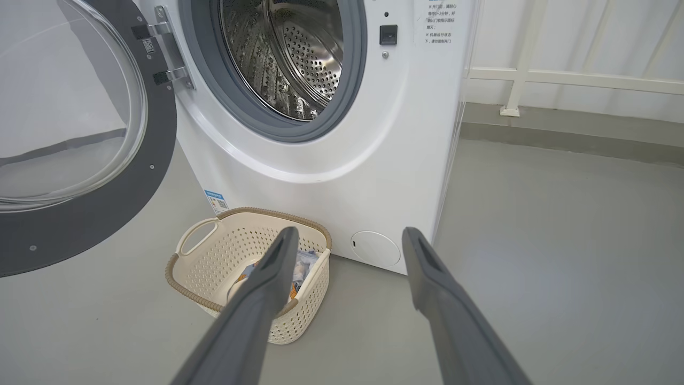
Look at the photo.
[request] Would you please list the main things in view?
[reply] In view are a front-loading washing machine with its door open, a laundry basket with some items inside, a railing, and two gripper fingers.
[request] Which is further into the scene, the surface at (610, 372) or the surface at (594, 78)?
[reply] surface at (594, 78)
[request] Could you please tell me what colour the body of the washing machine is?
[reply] The body of the washing machine is white.
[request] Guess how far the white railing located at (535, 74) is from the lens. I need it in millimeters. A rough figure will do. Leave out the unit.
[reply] 859
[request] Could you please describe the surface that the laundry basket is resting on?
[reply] The laundry basket is resting on a smooth, plain grey floor.
